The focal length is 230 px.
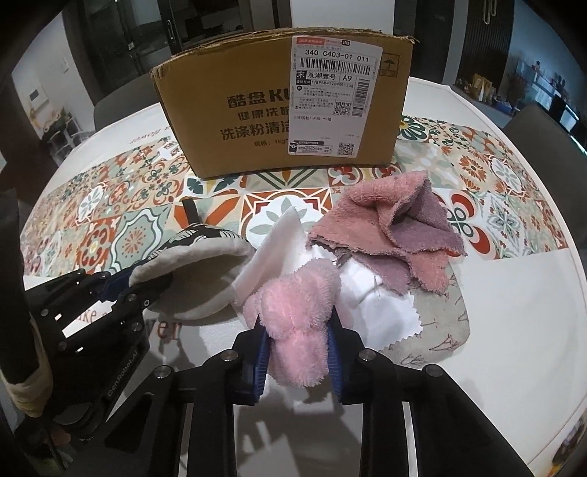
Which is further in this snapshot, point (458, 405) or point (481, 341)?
point (481, 341)

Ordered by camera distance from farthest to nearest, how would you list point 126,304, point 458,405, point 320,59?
point 320,59
point 126,304
point 458,405

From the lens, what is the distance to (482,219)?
0.630 ft

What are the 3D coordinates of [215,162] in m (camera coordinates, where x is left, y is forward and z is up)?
(0.088, 0.220, 0.098)

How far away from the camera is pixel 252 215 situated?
21.2 centimetres

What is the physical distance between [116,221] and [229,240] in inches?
8.95

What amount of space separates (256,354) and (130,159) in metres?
0.434

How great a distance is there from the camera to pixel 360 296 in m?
0.153

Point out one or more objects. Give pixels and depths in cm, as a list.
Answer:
- cardboard box [282,106]: 16.9 cm
- white cloth [371,301]: 15.2 cm

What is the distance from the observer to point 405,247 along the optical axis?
149 millimetres

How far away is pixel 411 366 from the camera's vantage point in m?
0.129

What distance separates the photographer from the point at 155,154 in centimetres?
30.1

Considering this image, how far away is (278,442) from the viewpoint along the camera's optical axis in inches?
4.58

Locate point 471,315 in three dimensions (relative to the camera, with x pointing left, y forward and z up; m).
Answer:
(-0.150, 0.146, -0.054)

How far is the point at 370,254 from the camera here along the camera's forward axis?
150mm

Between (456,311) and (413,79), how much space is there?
645mm

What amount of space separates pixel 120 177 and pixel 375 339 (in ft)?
1.413

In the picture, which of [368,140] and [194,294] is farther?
[368,140]
